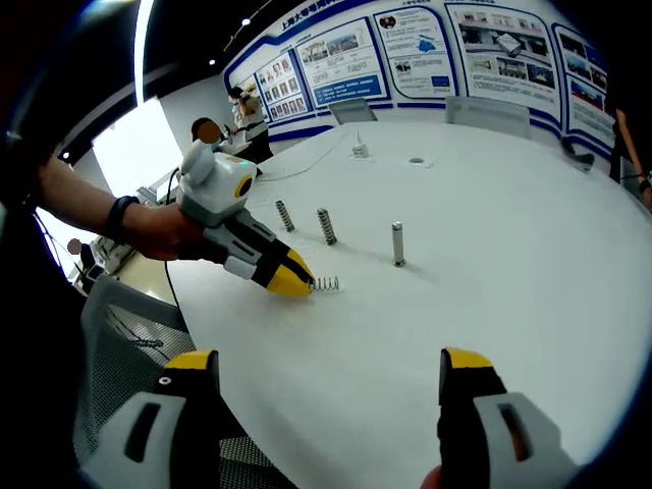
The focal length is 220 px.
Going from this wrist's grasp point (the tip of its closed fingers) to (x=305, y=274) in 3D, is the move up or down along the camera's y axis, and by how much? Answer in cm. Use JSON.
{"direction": "up", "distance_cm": 3.6}

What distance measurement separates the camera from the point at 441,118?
1.610 meters

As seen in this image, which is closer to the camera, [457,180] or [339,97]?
[457,180]

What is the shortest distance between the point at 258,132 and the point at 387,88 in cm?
157.1

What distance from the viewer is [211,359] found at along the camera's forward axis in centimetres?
9.0

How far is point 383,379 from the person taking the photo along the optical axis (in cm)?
16.2

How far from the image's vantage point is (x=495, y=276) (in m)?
0.199

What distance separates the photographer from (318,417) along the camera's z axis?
0.148m

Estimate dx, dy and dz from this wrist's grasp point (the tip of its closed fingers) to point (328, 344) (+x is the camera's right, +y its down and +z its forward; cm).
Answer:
(-0.6, 3.2, 7.8)

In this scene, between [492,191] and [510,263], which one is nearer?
[510,263]

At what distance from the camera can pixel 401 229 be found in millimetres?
222

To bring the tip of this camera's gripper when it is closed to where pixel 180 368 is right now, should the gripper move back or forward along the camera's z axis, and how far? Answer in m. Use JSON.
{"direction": "back", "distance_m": 0.051}

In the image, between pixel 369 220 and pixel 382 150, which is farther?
pixel 382 150

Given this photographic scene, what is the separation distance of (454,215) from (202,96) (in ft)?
16.784

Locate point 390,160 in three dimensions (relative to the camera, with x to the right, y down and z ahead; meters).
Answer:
(0.160, -0.244, 0.516)

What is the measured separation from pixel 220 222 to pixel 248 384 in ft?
0.572

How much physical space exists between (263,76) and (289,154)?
10.409ft

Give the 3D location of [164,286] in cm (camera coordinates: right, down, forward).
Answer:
(-176.3, 36.5, 176.8)

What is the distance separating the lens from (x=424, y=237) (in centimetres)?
27.9

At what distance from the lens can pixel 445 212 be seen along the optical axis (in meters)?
0.307

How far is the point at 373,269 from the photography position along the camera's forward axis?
26.3cm

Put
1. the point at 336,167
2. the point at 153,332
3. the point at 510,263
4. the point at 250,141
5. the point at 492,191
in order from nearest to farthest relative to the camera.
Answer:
the point at 510,263, the point at 153,332, the point at 492,191, the point at 336,167, the point at 250,141

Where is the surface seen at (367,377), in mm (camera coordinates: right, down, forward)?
(33, 112, 168)

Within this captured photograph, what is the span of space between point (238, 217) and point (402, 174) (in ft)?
1.192

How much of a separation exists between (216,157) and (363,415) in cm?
27.2

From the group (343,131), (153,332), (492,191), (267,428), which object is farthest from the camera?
(343,131)

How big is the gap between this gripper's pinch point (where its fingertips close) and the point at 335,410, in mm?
80
